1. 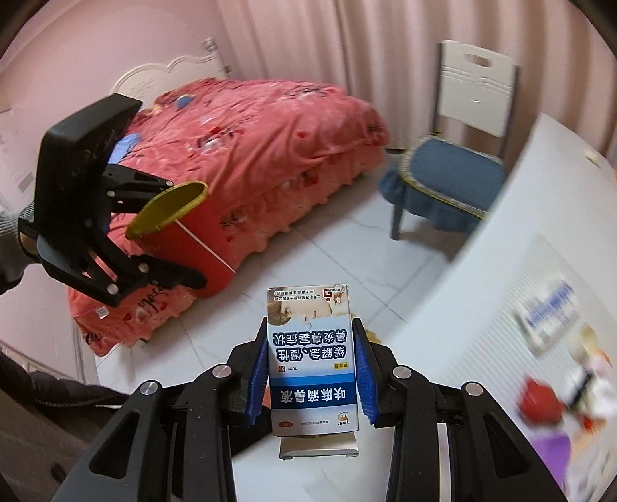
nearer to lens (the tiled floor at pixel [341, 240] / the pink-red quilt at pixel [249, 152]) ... the pink-red quilt
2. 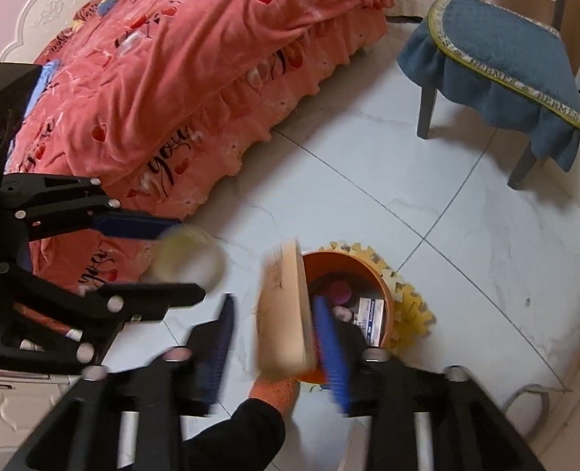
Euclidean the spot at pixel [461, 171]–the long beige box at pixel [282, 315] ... 87.4 cm
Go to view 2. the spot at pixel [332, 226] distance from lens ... 81.7 cm
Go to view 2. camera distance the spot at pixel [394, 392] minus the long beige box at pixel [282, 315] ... -4.6 cm
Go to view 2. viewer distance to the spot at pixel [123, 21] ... 73.3 cm
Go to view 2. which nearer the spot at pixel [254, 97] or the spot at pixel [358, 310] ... the spot at pixel [358, 310]
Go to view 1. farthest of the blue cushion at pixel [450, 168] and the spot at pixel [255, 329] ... the spot at pixel [255, 329]
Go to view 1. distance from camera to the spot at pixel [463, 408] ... 5.4 cm
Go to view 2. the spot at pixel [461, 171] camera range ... 74.7 cm
